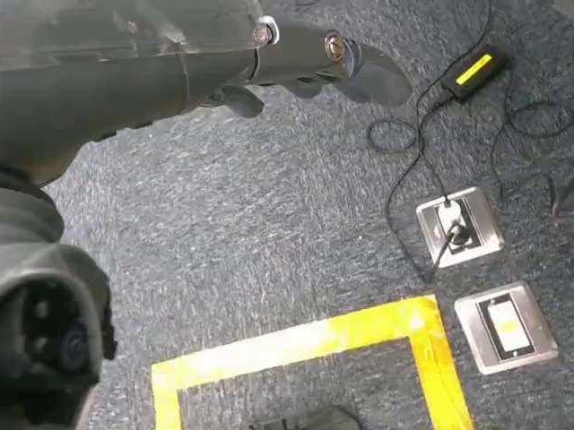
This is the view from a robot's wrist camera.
the floor at x=289, y=243 depth from viewpoint: 29.3 in
range to pixel x=465, y=270: 23.5 in
pixel x=430, y=185 camera distance: 25.8 in
pixel x=506, y=203 z distance from camera: 23.5 in
